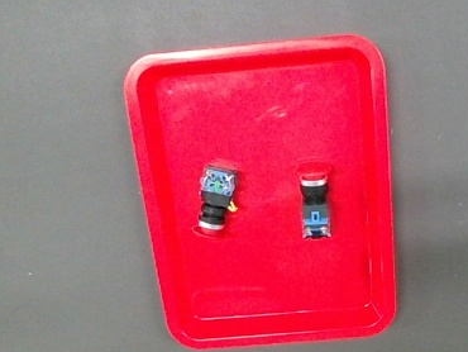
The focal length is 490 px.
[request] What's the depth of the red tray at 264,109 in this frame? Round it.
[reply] Roughly 0.53 meters
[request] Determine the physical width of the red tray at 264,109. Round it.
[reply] Roughly 0.27 meters
